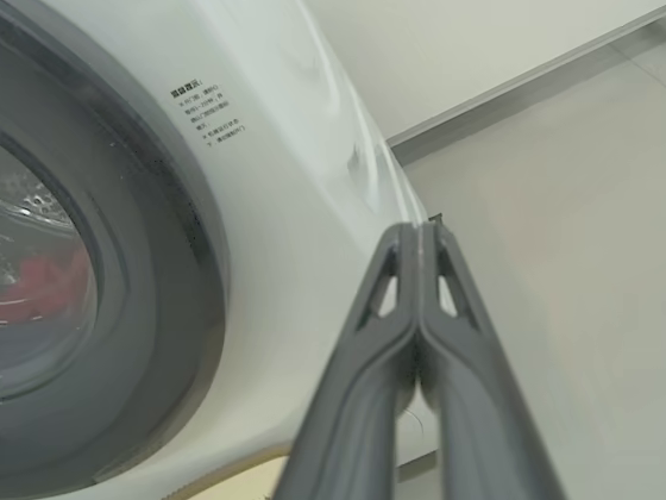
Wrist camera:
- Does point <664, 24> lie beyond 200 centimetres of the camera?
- no
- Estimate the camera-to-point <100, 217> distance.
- 40.4 centimetres
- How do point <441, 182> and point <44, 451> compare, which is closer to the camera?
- point <44, 451>
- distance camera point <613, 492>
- 48.8 centimetres
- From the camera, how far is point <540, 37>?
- 94.8 centimetres
